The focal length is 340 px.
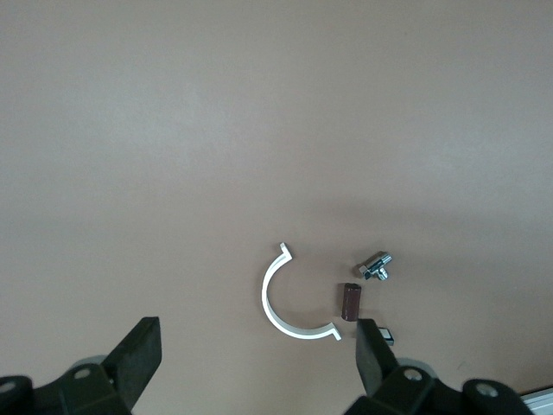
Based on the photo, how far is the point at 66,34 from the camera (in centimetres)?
54.0

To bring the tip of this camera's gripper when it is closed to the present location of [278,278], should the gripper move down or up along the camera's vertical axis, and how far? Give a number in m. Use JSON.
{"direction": "down", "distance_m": 0.059}

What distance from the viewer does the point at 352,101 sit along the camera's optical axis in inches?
22.00

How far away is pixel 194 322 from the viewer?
0.615 meters

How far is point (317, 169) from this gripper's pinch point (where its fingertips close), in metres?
0.439

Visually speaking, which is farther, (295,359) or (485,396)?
(295,359)

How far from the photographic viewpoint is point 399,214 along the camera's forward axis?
58.7 centimetres

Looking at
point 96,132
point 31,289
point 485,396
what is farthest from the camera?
point 31,289

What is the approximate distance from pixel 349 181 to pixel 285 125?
0.144 meters

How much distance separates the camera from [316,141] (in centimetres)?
56.8

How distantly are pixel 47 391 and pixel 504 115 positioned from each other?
68.2 centimetres

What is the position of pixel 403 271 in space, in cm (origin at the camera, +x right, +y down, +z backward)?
(22.3, 10.9, -60.2)

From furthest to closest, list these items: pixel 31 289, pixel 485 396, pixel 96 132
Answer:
1. pixel 31 289
2. pixel 96 132
3. pixel 485 396

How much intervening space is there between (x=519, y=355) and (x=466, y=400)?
0.702 meters

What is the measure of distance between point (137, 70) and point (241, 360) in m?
0.543

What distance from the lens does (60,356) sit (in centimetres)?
62.5

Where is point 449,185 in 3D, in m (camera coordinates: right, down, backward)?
(0.297, -0.045, -0.580)

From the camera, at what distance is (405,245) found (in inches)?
23.44

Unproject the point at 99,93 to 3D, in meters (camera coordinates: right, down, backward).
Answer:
(-0.300, -0.196, -0.555)

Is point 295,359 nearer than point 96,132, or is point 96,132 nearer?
point 96,132

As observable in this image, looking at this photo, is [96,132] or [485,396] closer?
[485,396]

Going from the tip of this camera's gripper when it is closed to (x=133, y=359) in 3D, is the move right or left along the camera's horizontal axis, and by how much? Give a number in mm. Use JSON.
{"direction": "left", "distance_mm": 43}

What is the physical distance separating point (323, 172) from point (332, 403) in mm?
442

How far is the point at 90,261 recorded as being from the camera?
0.598 meters

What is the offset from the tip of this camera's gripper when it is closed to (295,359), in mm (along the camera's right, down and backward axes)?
(40, 215, -462)

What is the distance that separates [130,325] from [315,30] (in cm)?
61.2

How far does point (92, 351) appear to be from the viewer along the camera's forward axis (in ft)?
2.046
